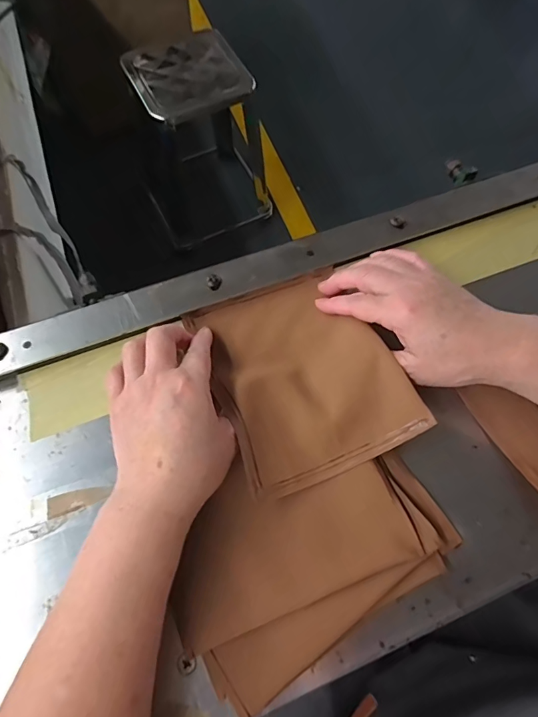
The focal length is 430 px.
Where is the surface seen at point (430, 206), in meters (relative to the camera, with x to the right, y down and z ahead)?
(0.155, -0.146, 0.414)

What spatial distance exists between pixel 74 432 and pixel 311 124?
1.92 metres

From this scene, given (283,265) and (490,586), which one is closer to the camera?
(490,586)

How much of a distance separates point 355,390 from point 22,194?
635mm

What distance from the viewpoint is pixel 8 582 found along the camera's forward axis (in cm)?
29.3

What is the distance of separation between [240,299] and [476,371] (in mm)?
197

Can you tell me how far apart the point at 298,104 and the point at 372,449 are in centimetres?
197.4

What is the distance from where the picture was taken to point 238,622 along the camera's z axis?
270 mm

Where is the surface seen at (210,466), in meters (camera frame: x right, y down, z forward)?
(-0.038, 0.070, 0.280)

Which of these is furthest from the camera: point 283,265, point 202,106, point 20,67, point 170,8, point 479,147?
point 479,147

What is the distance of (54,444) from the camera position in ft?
1.09

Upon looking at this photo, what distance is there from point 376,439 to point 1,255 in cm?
50.8

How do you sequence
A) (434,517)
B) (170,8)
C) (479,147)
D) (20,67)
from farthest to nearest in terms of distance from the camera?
(479,147), (170,8), (20,67), (434,517)

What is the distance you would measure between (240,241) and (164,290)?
1.15m

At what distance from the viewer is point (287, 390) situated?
333 mm

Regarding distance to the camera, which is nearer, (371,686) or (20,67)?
(371,686)

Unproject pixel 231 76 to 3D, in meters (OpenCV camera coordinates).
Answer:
(-0.095, -0.713, 1.091)

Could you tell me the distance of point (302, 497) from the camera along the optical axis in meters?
0.31

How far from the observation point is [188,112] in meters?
1.13

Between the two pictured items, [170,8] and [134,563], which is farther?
[170,8]

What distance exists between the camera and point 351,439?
0.32 meters

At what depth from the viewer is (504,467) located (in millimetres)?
330

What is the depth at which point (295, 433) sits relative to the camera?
32.3cm
